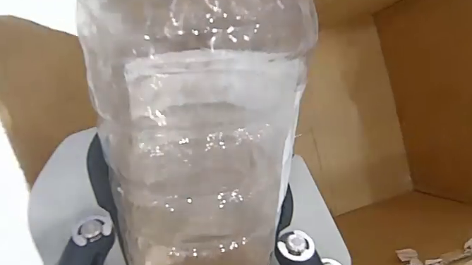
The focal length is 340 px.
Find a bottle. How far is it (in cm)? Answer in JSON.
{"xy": [197, 29], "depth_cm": 7.1}
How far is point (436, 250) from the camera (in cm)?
28.0
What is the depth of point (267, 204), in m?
0.094
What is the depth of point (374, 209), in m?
0.398
